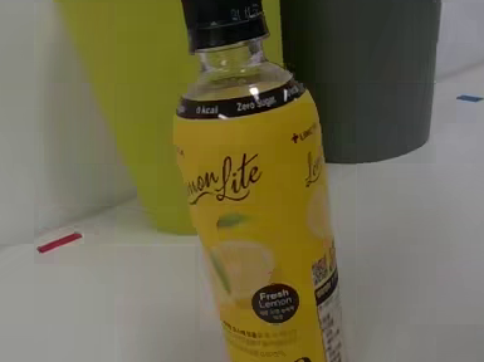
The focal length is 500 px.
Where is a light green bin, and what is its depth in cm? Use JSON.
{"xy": [162, 81], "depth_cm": 38.8}
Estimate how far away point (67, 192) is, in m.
0.550
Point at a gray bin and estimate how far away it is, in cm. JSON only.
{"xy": [363, 30], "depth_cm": 47.6}
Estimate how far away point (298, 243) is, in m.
0.208
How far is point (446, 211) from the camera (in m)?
0.425
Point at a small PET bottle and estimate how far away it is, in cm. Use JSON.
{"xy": [263, 231], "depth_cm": 20.2}
